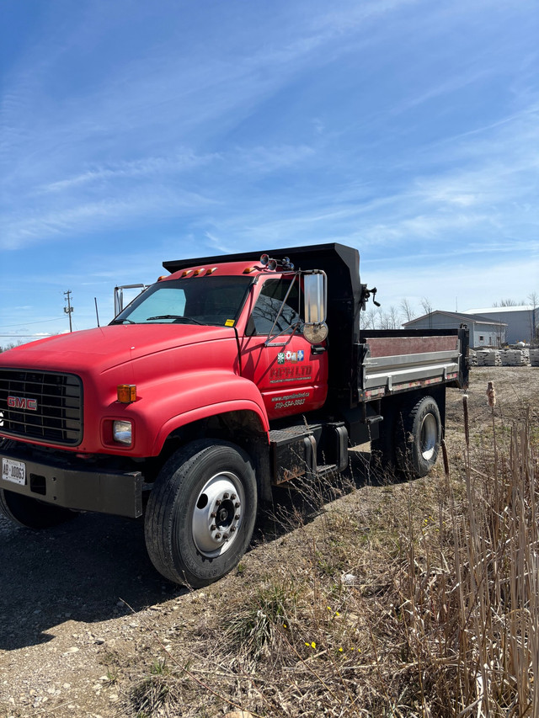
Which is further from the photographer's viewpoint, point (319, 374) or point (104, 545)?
point (319, 374)

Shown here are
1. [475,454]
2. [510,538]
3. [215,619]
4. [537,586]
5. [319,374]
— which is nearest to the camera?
[537,586]

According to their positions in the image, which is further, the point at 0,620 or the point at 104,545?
the point at 104,545

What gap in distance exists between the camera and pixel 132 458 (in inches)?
142

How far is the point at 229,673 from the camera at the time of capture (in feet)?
8.75

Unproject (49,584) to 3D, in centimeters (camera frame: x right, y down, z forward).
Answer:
(-165, 169, 391)

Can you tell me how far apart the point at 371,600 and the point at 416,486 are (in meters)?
3.42

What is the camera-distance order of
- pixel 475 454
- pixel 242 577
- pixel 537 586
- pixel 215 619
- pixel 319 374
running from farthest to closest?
pixel 319 374, pixel 475 454, pixel 242 577, pixel 215 619, pixel 537 586

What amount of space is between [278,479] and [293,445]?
1.21 ft

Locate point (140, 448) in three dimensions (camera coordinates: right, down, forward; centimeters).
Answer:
(-83, 58, 336)

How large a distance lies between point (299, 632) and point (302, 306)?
3.04 meters

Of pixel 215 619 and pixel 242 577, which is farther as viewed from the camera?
pixel 242 577

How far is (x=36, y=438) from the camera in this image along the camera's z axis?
12.4ft

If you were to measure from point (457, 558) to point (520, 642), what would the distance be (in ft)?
1.29

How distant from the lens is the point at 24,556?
173 inches

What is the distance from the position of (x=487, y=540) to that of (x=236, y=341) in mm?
2417

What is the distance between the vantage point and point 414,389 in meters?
6.76

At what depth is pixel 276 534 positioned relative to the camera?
4.75 metres

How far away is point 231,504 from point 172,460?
0.64 m

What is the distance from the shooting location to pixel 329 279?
5859 mm

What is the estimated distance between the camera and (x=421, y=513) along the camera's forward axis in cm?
460

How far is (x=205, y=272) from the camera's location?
5184 mm

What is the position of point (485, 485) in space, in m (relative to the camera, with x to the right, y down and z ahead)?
(1.48, 0.86, 3.56)
